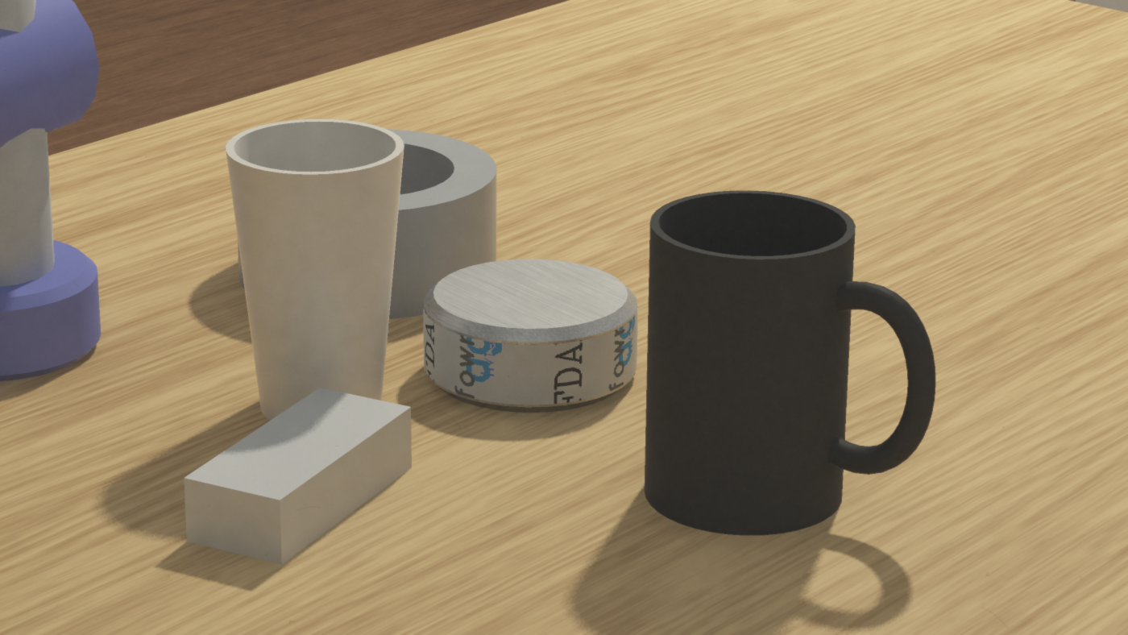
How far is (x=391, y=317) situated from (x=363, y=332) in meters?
0.119

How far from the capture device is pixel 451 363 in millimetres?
1116

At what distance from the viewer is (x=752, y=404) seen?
996 mm

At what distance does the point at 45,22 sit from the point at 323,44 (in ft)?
8.891

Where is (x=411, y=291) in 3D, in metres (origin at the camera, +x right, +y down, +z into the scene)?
(-0.064, -0.011, 1.203)

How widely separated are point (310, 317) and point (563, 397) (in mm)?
105

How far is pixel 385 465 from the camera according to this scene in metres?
1.046

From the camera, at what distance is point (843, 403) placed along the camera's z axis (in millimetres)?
1021

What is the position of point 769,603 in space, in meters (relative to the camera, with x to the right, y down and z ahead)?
(0.069, 0.096, 0.966)

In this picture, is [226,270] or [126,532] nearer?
[126,532]

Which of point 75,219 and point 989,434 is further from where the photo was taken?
point 75,219

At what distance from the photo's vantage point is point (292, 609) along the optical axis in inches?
37.73

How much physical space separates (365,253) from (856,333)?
0.233m

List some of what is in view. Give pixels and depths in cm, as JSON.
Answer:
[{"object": "cup", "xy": [317, 253], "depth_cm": 106.3}, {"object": "block", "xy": [297, 475], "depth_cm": 100.0}]

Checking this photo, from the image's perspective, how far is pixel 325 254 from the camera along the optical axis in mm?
1064

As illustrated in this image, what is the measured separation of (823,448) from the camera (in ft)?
3.326

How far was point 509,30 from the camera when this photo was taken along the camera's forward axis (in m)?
1.618

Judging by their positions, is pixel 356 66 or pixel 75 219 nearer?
pixel 75 219
